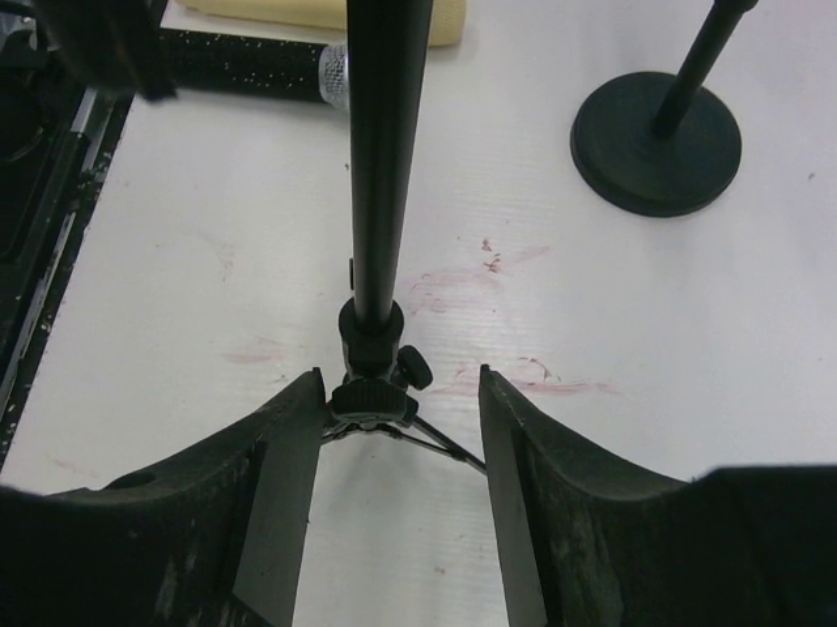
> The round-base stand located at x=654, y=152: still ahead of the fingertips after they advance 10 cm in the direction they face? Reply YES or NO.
YES
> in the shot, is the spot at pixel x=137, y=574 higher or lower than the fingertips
lower
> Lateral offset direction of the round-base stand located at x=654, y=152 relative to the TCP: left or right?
right
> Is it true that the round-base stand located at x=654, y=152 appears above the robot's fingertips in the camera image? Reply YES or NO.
YES
